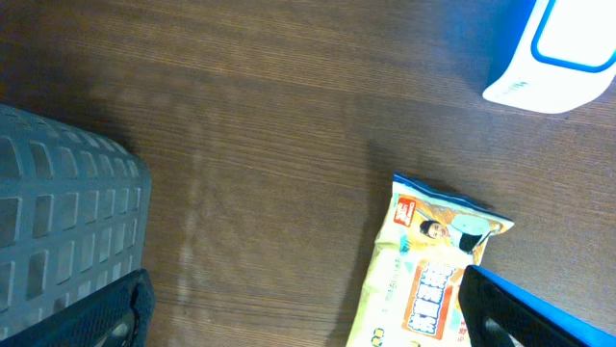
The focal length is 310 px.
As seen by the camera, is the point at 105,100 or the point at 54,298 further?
the point at 105,100

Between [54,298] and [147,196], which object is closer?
[54,298]

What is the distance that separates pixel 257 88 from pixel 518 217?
322 millimetres

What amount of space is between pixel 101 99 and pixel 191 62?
0.114 metres

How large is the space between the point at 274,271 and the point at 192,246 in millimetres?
98

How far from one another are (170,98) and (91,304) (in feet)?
1.073

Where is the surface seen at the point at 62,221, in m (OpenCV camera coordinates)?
(-0.159, 0.030, 0.199)

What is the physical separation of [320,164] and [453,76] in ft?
0.579

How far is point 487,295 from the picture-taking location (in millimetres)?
81

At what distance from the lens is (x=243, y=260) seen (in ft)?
1.157

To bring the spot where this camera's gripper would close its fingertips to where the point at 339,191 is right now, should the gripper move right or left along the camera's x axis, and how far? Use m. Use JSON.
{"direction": "right", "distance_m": 0.033}

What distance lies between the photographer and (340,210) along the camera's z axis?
34.8 cm

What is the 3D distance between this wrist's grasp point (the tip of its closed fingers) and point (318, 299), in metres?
0.275

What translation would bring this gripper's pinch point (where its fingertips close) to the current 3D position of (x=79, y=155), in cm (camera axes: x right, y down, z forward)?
(-16.0, -4.7, 12.1)

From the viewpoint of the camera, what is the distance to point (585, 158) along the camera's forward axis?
33.7cm

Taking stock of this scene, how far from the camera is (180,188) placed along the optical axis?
1.167 feet

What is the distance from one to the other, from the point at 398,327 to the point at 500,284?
28.0cm

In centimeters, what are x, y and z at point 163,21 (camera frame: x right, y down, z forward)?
(-16.9, -17.6, 35.7)

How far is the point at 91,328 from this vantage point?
0.070 m

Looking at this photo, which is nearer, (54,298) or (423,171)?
(54,298)

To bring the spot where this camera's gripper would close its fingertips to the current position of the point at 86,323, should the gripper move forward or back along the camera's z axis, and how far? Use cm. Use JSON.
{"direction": "back", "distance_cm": 2.7}

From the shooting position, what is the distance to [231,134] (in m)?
0.354

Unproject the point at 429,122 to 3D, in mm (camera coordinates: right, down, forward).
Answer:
(132, -57, 344)

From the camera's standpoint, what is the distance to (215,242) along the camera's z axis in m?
0.354

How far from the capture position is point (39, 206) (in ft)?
0.584
